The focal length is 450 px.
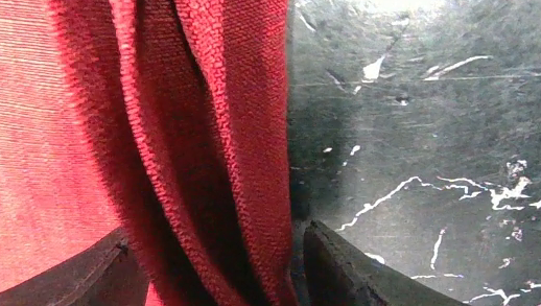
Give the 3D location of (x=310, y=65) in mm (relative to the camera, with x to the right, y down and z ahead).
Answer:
(12, -26, 138)

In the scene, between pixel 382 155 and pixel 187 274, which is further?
pixel 382 155

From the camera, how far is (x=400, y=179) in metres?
0.151

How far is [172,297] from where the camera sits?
12.2 centimetres

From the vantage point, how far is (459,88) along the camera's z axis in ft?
0.460

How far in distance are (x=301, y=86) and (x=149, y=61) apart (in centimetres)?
4.9

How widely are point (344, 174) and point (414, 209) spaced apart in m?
0.027

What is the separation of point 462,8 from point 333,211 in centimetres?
7.2

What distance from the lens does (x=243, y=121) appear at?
4.92 inches

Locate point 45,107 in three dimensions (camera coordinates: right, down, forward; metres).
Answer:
(-0.070, -0.014, 0.136)

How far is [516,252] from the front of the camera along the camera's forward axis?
16.1cm

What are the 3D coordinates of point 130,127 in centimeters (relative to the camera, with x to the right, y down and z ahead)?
(-3.6, -0.6, 11.4)

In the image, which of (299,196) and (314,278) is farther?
(299,196)

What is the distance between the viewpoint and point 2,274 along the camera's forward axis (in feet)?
0.533

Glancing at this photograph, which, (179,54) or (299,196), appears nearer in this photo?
(179,54)

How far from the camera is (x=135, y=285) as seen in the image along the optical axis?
0.382 feet

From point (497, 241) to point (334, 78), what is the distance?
0.081m

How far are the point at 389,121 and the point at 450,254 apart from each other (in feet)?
0.180

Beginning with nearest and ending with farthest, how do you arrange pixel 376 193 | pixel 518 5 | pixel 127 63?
1. pixel 127 63
2. pixel 518 5
3. pixel 376 193

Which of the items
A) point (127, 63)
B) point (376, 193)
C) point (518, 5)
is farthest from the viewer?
point (376, 193)

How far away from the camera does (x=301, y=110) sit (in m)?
0.143

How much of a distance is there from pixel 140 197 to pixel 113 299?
0.033 metres

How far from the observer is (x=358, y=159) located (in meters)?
0.149
